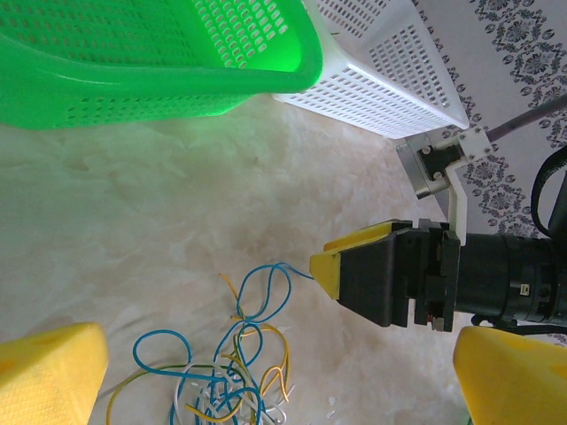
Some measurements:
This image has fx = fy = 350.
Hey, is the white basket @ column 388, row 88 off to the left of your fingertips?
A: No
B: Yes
A: No
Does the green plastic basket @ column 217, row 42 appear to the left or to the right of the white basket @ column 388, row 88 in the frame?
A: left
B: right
A: left
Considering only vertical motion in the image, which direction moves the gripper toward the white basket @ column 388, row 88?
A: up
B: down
A: up
